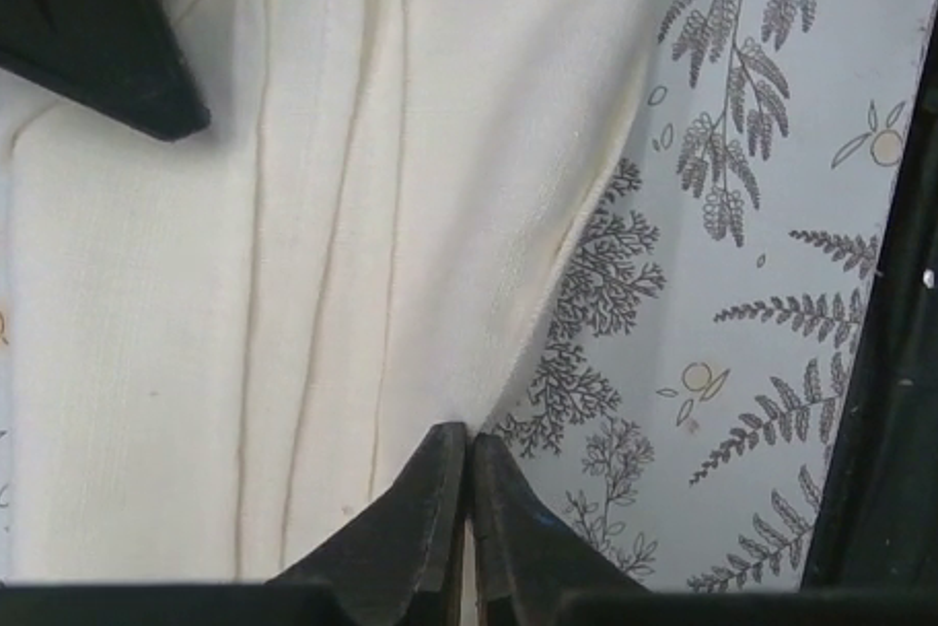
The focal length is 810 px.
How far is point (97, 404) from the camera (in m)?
0.205
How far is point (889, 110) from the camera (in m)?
0.197
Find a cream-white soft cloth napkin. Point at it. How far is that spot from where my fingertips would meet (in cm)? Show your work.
Where the fingertips would meet: pixel (467, 451), depth: about 14.9 cm
Cream-white soft cloth napkin: pixel (256, 303), depth: about 20.6 cm
Forward = object depth - fingertip depth = 20.6 - 14.9 = 5.7 cm
Right of the fingertips: about -5.4 cm
Down from the fingertips: about -3.1 cm
Total distance = sqrt(forward^2 + right^2 + down^2) = sqrt(5.7^2 + (-5.4)^2 + (-3.1)^2) = 8.4 cm
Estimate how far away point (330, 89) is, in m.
0.198
